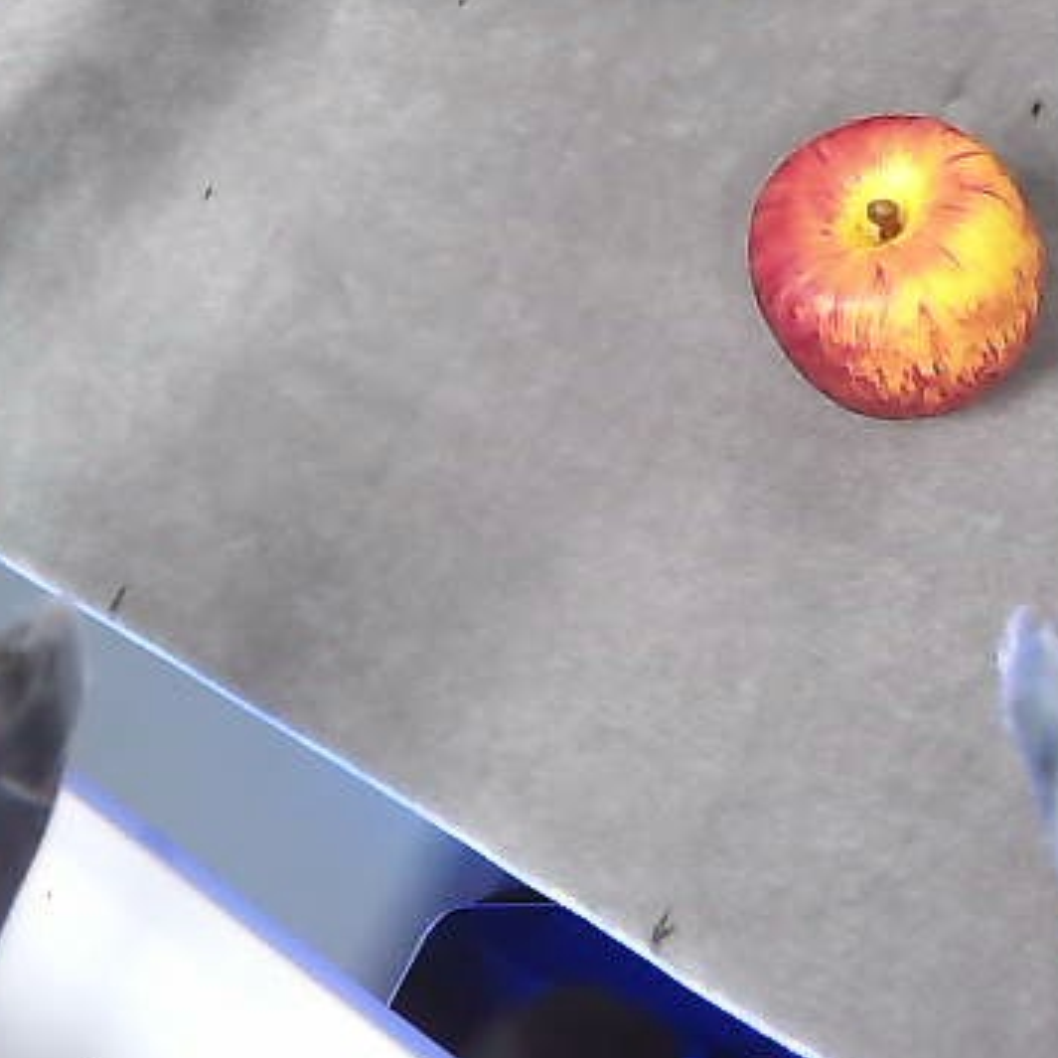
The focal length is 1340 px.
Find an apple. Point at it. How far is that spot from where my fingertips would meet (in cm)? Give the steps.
Where the fingertips would meet: at (553, 645), depth ≈ 13.4 cm
Apple: at (895, 260), depth ≈ 31.5 cm
Forward = object depth - fingertip depth = 31.5 - 13.4 = 18.1 cm
Right of the fingertips ≈ 8.0 cm
Down from the fingertips ≈ -5.5 cm
Total distance = √(forward² + right² + down²) = √(18.1² + 8.0² + (-5.5)²) = 20.5 cm
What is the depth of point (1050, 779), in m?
0.12
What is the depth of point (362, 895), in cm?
116.8
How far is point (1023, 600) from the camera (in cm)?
33.6
